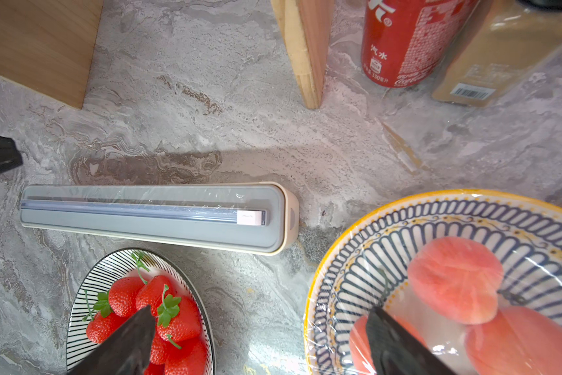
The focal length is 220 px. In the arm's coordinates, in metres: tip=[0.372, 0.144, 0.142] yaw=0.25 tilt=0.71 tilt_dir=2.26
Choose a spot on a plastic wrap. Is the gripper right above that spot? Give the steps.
Plastic wrap: pixel (459, 258)
Where the gripper would land: (304, 272)
Offset right in the image ≈ 0.102 m
Offset up in the image ≈ 0.021 m
Image right, in the arm's axes = (cos(yaw), sin(yaw)) = (cos(0.25), sin(0.25)) = (0.969, 0.247)
Image up, in the arm's axes = (-sin(yaw), cos(yaw)) = (-0.247, 0.969)
Move = offset right × image right + offset up × image up = 0.102 × (0.969, 0.247) + 0.021 × (-0.247, 0.969) = (0.094, 0.046) m
New position = tip + move = (0.372, 0.144) + (0.094, 0.046) = (0.466, 0.190) m
Length of the move = √(0.094² + 0.046²) = 0.105 m
Lined up (within 0.02 m)? 0.105 ≥ 0.02, so no
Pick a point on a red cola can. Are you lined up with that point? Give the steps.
Red cola can: pixel (411, 29)
Where the gripper would land: (304, 272)
Offset right in the image ≈ 0.082 m
Offset up in the image ≈ 0.152 m
Image right, in the arm's axes = (cos(yaw), sin(yaw)) = (cos(0.25), sin(0.25)) = (0.969, 0.247)
Image up, in the arm's axes = (-sin(yaw), cos(yaw)) = (-0.247, 0.969)
Move = offset right × image right + offset up × image up = 0.082 × (0.969, 0.247) + 0.152 × (-0.247, 0.969) = (0.042, 0.168) m
New position = tip + move = (0.372, 0.144) + (0.042, 0.168) = (0.414, 0.312) m
Length of the move = √(0.042² + 0.168²) = 0.173 m
Lined up (within 0.02 m)? 0.173 ≥ 0.02, so no
